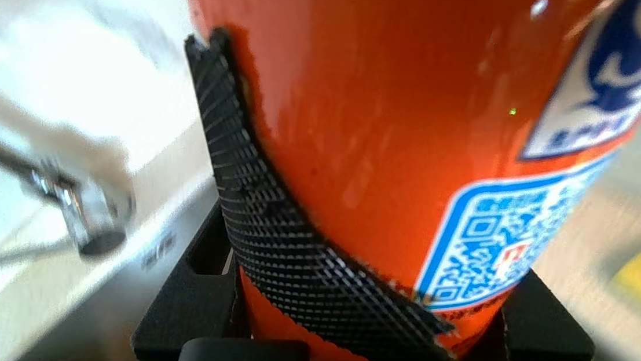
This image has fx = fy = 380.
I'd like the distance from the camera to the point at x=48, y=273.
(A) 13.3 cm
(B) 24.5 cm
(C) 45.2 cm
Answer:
C
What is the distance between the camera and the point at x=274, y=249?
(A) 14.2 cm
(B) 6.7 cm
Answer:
B
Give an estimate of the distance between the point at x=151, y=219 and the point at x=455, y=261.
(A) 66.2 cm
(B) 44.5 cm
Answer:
B
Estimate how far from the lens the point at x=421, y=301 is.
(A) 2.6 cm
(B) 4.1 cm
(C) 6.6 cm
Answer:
C
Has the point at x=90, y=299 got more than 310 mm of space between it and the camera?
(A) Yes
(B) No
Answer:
A
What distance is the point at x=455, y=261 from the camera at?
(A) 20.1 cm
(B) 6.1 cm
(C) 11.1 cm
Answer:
B
